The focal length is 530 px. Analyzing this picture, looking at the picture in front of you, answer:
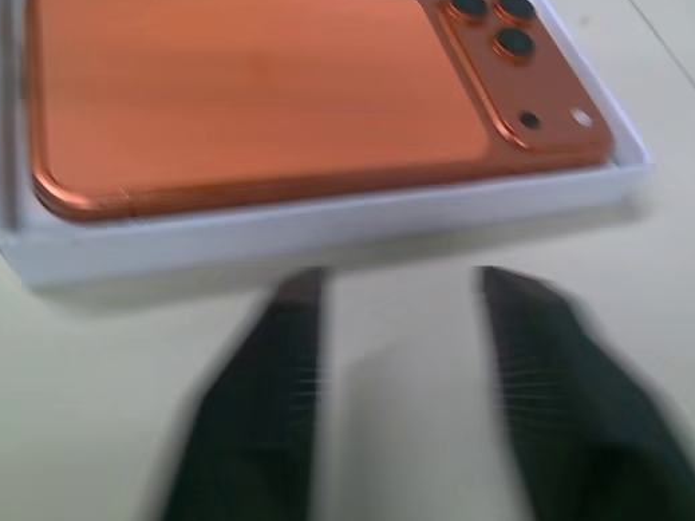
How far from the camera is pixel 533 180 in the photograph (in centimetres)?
15.2

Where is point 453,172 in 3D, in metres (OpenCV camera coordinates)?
(0.029, -0.024, 0.144)

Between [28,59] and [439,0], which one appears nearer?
[28,59]

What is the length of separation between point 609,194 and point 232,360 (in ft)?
0.48

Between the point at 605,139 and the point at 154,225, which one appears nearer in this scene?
the point at 154,225

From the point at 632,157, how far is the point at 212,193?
141mm

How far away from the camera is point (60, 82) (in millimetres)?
123

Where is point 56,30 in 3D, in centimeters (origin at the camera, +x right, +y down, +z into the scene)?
(-7.2, -5.7, 13.0)

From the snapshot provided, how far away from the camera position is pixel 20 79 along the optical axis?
130 mm

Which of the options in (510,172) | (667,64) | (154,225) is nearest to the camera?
(154,225)

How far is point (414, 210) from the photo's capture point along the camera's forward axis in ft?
0.46

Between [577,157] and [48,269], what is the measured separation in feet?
0.48

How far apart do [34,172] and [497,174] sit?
0.12 metres

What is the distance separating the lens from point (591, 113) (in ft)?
0.55

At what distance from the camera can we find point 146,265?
0.12 metres

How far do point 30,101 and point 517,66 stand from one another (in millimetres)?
140

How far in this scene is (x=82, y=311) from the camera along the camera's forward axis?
0.385 ft

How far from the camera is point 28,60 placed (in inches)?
4.93

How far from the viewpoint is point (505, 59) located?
17.0 centimetres

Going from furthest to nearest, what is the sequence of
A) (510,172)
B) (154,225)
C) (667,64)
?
(667,64)
(510,172)
(154,225)

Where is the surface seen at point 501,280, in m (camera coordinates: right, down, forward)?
(0.026, 0.003, 0.090)

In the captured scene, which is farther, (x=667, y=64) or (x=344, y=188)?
(x=667, y=64)
